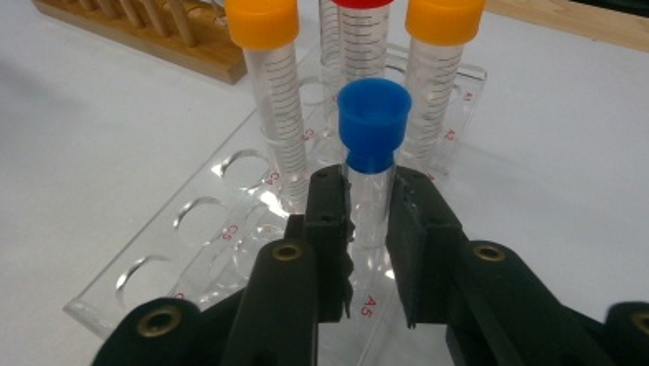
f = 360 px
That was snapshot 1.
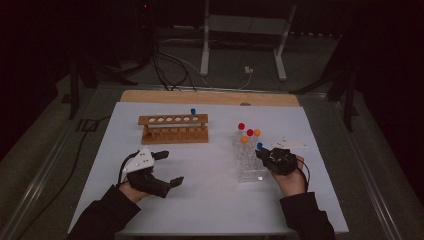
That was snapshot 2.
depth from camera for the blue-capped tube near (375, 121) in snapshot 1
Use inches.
2.4 in

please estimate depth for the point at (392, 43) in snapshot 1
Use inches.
11.1 in

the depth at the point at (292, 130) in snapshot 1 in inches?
5.1 in

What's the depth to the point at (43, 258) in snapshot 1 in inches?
7.5 in

